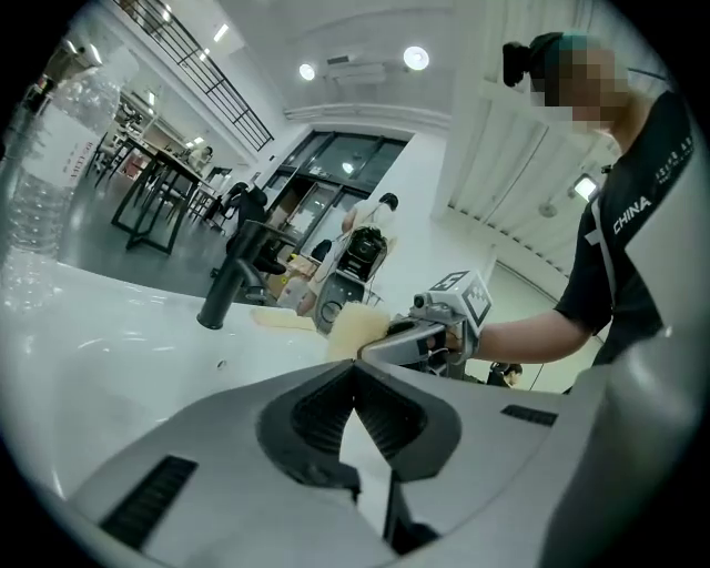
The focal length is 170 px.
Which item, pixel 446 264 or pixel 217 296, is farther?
pixel 446 264

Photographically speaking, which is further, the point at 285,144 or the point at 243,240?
the point at 285,144

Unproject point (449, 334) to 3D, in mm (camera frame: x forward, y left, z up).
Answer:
(185, -119, -68)

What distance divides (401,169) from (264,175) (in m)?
3.97

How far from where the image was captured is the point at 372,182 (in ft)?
11.61

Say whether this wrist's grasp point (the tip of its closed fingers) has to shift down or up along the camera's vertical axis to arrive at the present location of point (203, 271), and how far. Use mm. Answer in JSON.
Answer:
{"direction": "up", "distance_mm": 145}

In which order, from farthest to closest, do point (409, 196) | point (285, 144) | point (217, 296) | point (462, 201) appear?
point (285, 144), point (409, 196), point (462, 201), point (217, 296)

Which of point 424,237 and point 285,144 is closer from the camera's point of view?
point 424,237

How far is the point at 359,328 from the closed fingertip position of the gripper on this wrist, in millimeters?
75

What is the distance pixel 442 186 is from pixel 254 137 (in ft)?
19.92

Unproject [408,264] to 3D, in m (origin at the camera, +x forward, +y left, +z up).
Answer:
(2.534, -0.862, 0.240)

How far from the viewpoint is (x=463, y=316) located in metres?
0.17

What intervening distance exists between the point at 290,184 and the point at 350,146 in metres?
2.00

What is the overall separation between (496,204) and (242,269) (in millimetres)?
2809

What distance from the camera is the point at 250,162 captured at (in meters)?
4.42

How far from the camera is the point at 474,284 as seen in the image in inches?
7.30

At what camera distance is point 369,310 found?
0.20 meters

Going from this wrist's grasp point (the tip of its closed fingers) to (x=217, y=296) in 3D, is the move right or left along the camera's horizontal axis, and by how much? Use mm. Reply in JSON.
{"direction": "left", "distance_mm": 211}

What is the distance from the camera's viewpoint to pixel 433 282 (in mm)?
2386

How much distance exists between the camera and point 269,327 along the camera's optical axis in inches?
13.56

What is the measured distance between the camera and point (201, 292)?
1.10m

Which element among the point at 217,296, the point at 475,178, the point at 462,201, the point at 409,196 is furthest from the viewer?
the point at 409,196

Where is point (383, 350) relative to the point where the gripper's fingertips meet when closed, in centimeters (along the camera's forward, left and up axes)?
(5.7, -2.3, -2.1)

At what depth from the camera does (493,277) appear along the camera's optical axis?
2.21 m

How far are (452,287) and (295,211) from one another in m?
4.30

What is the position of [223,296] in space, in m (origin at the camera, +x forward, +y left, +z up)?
(0.214, 0.196, -0.026)

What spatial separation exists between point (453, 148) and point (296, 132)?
541.6cm
